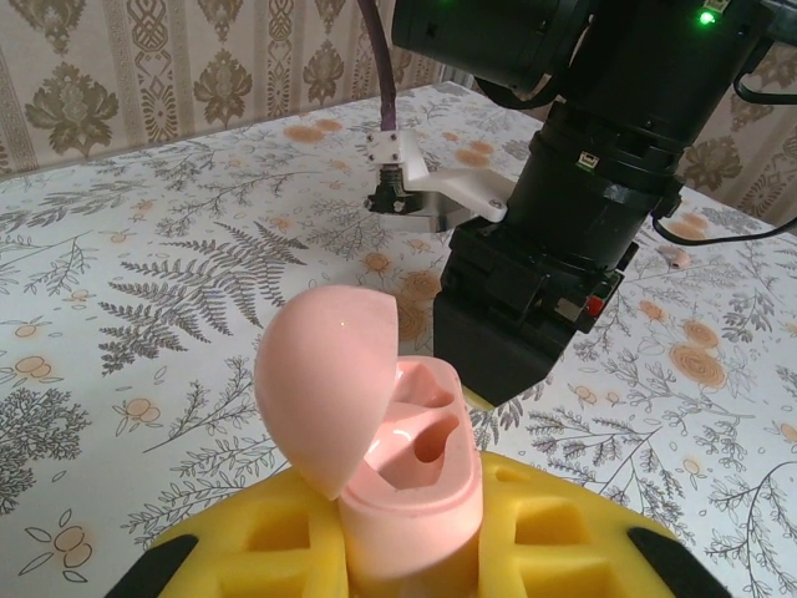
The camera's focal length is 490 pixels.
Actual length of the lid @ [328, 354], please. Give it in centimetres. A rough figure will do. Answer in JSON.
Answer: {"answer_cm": 3}
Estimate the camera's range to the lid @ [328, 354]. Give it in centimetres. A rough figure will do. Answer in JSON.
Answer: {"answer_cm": 6}
